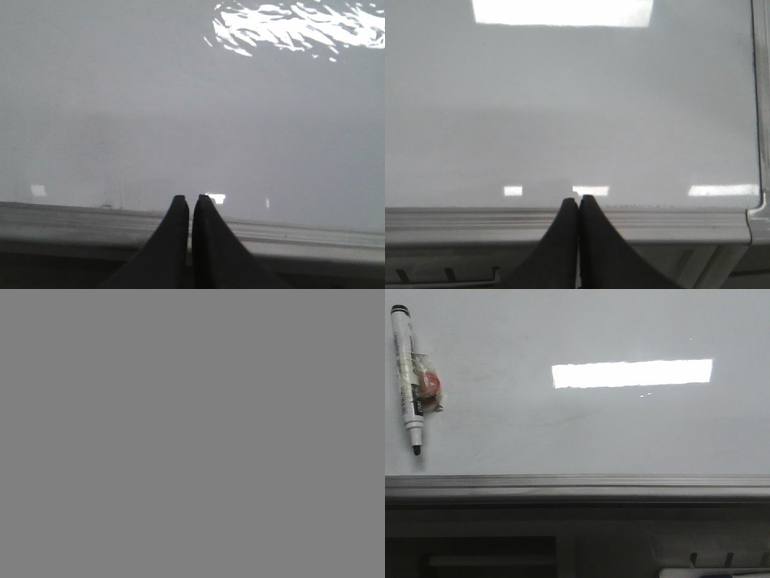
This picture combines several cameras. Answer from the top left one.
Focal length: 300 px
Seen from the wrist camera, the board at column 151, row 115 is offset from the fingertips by 23 mm to the left.
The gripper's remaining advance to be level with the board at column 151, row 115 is 69 mm.
